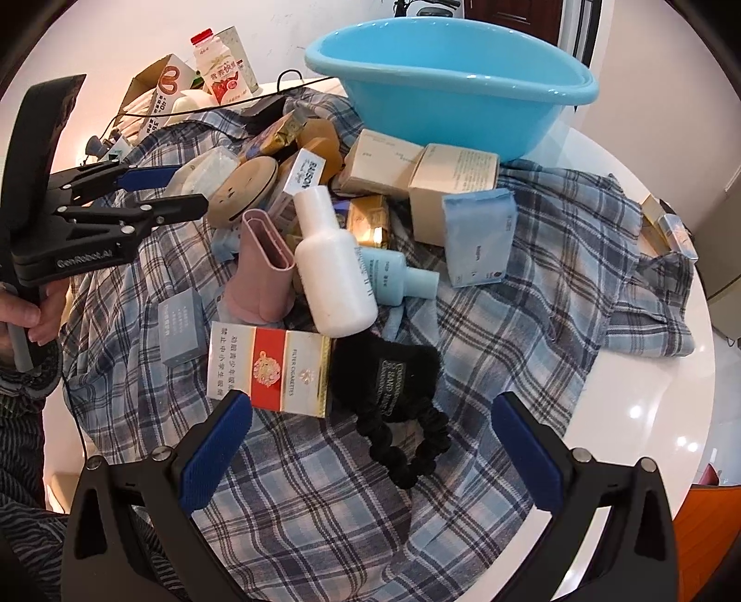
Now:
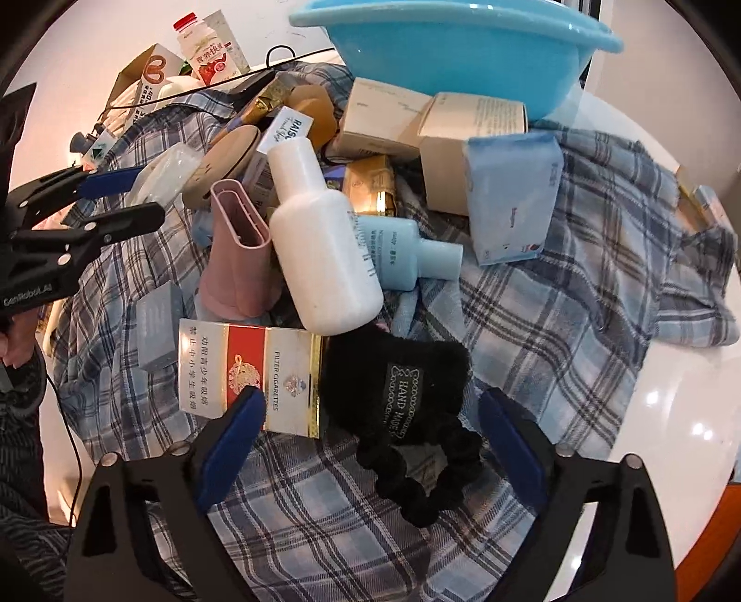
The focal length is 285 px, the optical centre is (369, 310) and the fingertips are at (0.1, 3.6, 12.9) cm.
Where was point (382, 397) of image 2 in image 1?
[375, 383]
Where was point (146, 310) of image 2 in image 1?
[168, 312]
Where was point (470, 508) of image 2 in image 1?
[441, 476]
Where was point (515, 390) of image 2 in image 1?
[476, 384]
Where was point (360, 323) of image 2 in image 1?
[360, 329]
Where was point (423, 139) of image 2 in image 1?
[412, 189]
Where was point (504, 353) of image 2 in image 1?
[470, 356]
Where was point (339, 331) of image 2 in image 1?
[345, 334]
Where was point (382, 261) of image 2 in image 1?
[377, 283]
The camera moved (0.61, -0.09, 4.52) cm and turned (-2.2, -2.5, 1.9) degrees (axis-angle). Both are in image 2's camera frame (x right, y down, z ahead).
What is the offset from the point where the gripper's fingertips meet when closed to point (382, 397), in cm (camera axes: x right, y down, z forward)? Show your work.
In image 1: (375, 383)
Lens distortion: small
Corrected for the turn = (375, 383) rotated by (2.2, 2.5, -1.9) degrees = (390, 371)
Disparity in y = 371 − 397 = -26 px
Pixels from centre = 371 − 310 = 61 px
Depth = (focal length × move down − pixels from centre × move ahead) / disparity = (285 × (-0.09) − 61 × 4.52) / (-26) = (-25.65 − 275.72) / (-26) = -301.37 / (-26) = 11.6 cm
Right of the camera = (x − centre x) × depth / focal length = (382 − 369) × 11.6 / 285 = 0.5 cm
Down from the camera = (y − centre y) × depth / focal length = (397 − 310) × 11.6 / 285 = 3.5 cm
From the fingertips = (right, down, depth) − fingertips = (0.5, 3.5, 11.6) − (0.1, 3.6, 12.9) = (0.4, -0.1, -1.3) cm
Between the fingers? yes
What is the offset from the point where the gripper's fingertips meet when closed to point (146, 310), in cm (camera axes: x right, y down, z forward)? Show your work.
In image 1: (168, 312)
Lens distortion: too large to triangulate
Depth by eye ≈ 18.3 cm
Right of the camera ≈ -18.5 cm
Down from the camera ≈ 0.0 cm
From the fingertips = (right, down, depth) − fingertips = (-18.5, 0.0, 18.3) − (0.1, 3.6, 12.9) = (-18.6, -3.6, 5.4) cm
Between the fingers? no
